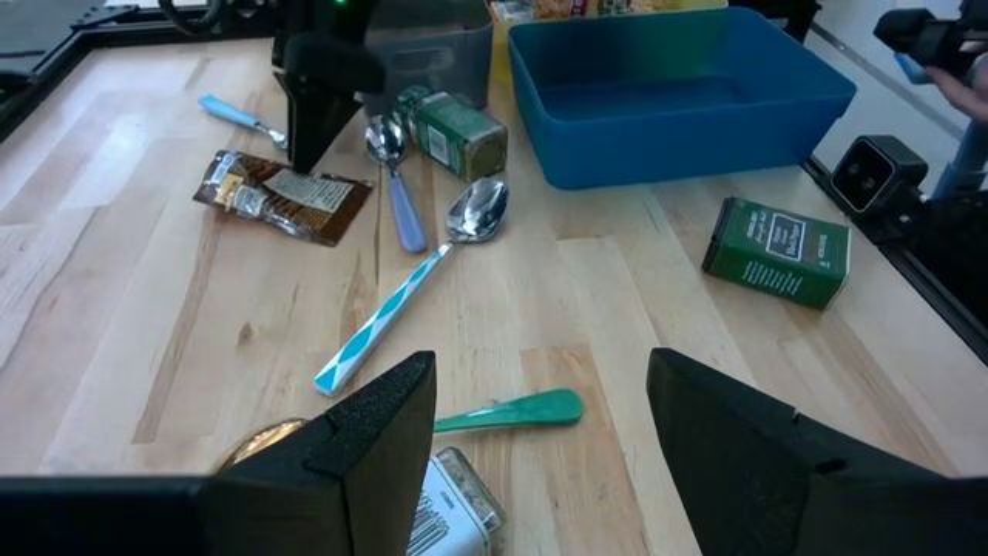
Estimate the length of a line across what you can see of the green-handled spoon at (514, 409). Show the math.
Actual span: about 6.5 cm
Opposite edges: (462, 413), (582, 405)
Span in pixels = sqrt((582 - 462)^2 + (413 - 405)^2) = 120 px
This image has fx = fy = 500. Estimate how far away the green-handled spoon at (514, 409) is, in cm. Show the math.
Distance = focal length * actual span / span in pixels = 500 * 6.5 / 120 = 27.1 cm
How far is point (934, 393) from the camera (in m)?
0.282
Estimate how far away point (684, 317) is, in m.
0.320
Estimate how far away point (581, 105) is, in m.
0.501
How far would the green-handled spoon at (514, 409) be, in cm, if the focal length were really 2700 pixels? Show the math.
Distance = focal length * actual span / span in pixels = 2700 * 6.5 / 120 = 146.2 cm
